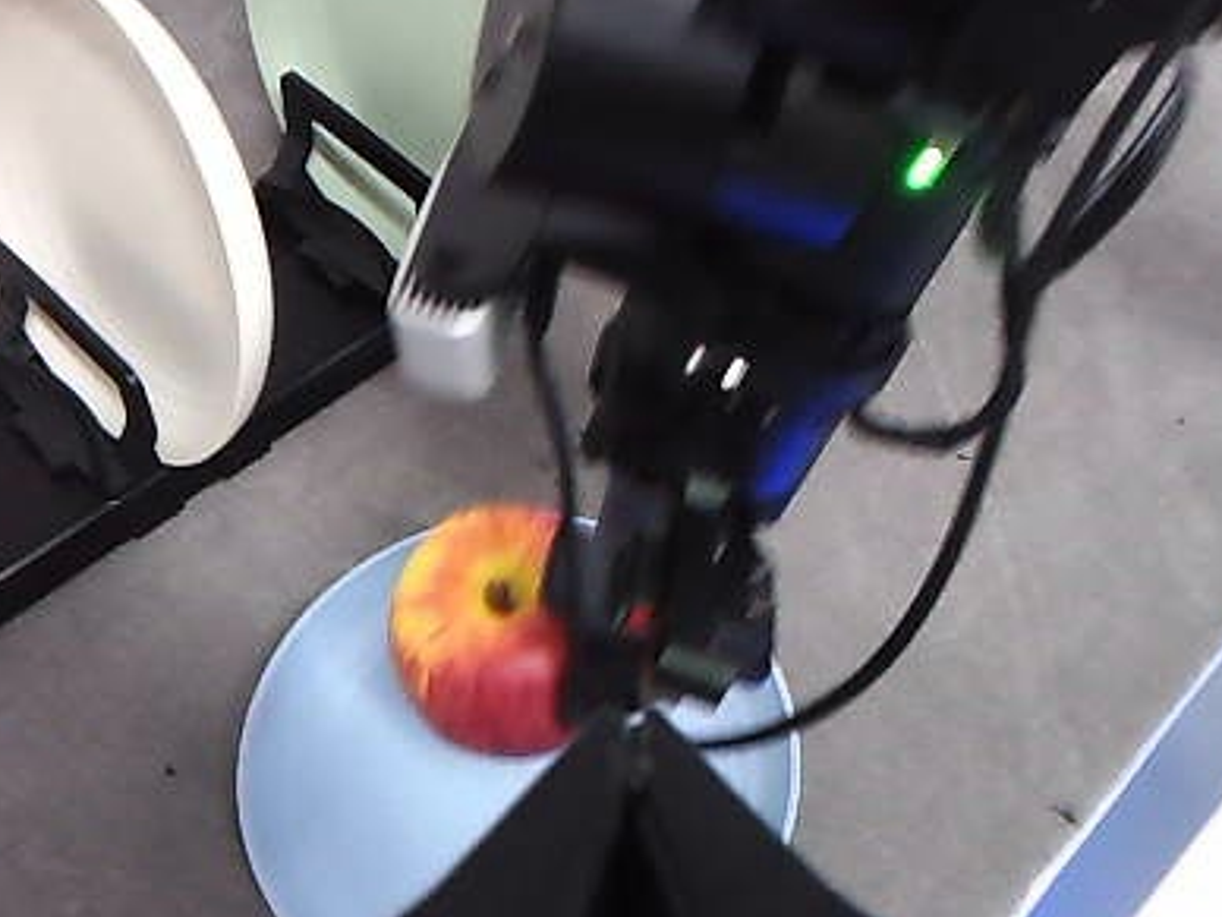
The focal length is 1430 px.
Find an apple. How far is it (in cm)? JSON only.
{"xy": [486, 631], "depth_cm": 50.4}
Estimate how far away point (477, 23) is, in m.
0.581
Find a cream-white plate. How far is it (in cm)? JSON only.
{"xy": [105, 184], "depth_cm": 56.9}
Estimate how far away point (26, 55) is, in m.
0.548
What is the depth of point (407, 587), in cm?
52.6
